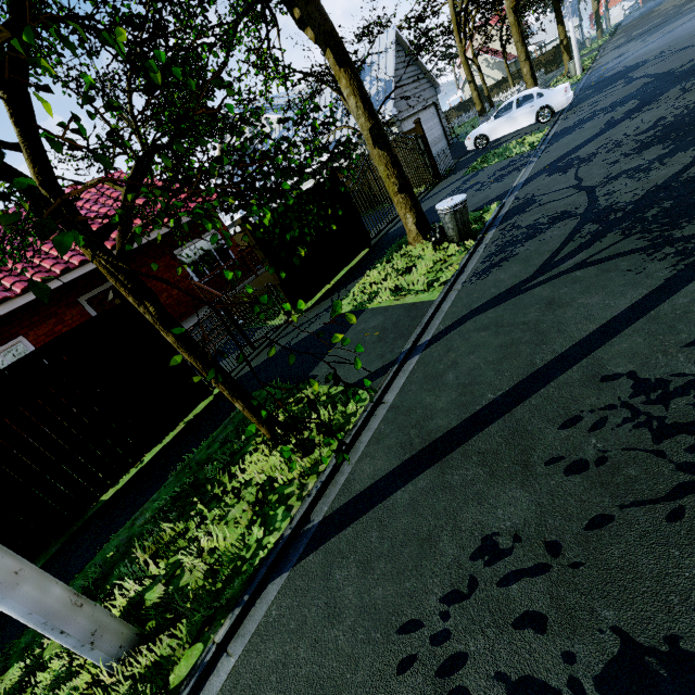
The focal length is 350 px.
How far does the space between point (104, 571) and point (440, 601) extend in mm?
4170

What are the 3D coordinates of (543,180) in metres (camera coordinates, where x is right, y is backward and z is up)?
(4.90, -8.70, 4.17)

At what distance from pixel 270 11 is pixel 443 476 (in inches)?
500

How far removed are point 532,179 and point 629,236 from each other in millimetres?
5480

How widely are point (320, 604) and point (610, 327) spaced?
12.3ft

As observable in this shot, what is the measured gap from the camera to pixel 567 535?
2.27 metres

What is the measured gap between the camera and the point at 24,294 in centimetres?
890

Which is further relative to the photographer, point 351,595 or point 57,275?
point 57,275

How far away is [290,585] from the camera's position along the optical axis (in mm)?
2979

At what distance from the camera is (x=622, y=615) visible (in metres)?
1.85

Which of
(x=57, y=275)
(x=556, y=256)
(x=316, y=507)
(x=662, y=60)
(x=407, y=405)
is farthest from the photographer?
(x=662, y=60)

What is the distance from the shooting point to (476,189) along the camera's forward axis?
11125mm

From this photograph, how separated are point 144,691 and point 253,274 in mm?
11135

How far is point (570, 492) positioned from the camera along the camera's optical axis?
2.47 m

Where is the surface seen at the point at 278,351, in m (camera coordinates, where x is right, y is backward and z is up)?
(-1.50, -7.56, -0.08)

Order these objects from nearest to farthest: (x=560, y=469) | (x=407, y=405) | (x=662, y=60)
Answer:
(x=560, y=469) < (x=407, y=405) < (x=662, y=60)

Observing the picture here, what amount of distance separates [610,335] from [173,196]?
14.6ft

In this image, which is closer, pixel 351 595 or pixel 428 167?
pixel 351 595

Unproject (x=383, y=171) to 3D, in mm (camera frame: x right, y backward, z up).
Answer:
(857, -8188, 4158)

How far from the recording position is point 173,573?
3.68 metres

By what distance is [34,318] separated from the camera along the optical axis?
9.47 meters

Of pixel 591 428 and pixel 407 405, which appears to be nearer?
pixel 591 428

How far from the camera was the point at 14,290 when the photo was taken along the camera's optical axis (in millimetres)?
8914
